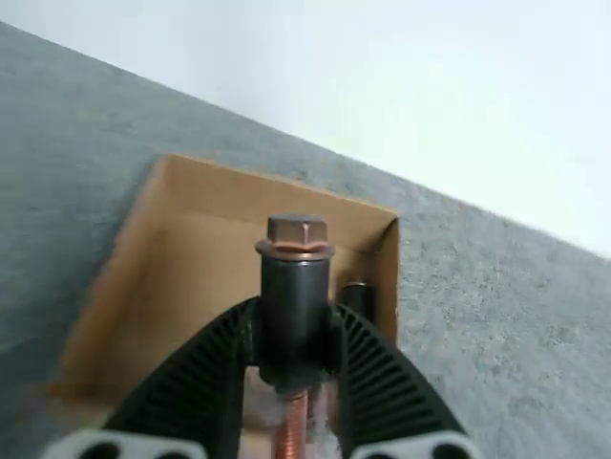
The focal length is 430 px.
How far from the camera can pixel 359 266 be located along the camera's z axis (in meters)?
0.317

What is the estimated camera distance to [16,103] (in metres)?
0.340

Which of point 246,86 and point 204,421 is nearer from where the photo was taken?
point 204,421

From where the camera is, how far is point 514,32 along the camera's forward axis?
277mm

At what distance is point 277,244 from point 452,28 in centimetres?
24.1

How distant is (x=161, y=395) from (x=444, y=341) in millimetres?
250

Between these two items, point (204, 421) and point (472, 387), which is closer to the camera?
point (204, 421)

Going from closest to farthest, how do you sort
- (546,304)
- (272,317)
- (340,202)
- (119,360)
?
(272,317) < (119,360) < (340,202) < (546,304)

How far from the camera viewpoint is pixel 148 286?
27.2cm

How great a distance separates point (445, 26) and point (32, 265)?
303mm

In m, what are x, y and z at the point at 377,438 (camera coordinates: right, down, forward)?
(0.011, 0.038, 0.079)

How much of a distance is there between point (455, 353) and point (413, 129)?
0.571 ft

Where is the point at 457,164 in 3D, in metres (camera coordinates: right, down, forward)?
(0.118, -0.054, 0.360)

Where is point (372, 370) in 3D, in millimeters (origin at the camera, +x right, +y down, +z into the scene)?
(13, 31, 96)

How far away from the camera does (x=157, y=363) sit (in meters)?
0.245

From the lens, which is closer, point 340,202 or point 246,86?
point 340,202

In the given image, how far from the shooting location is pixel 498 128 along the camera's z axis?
1.070 feet

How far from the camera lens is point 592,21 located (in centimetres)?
26.0

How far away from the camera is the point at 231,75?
14.10 inches

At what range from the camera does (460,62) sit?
0.300m

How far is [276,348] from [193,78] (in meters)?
0.319

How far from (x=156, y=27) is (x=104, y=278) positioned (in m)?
0.229

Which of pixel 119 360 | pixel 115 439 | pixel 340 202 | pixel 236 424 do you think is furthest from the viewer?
pixel 340 202
